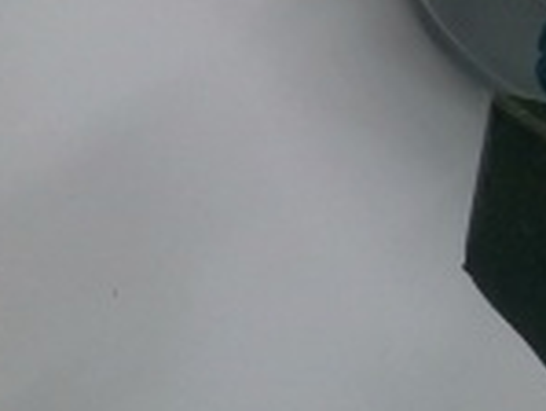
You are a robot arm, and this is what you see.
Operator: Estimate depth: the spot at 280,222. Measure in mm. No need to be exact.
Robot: 210 millimeters
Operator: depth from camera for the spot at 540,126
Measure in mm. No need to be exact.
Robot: 103 millimeters
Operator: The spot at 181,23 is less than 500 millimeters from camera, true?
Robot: yes
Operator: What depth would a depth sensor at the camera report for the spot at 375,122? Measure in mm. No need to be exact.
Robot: 236 millimeters
